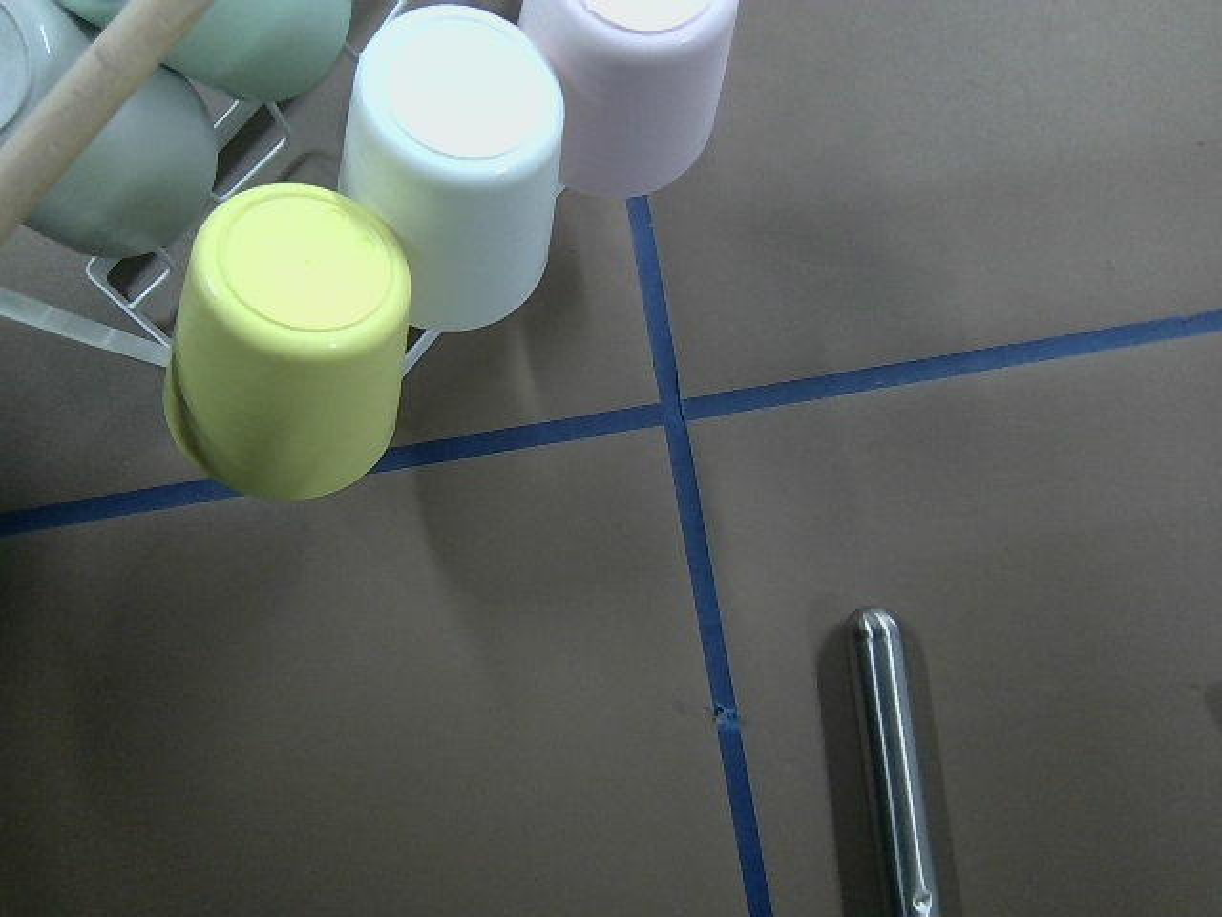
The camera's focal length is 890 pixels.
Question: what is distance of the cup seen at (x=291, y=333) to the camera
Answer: Approx. 23.1 centimetres

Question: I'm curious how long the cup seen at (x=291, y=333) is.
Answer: Approx. 9.7 centimetres

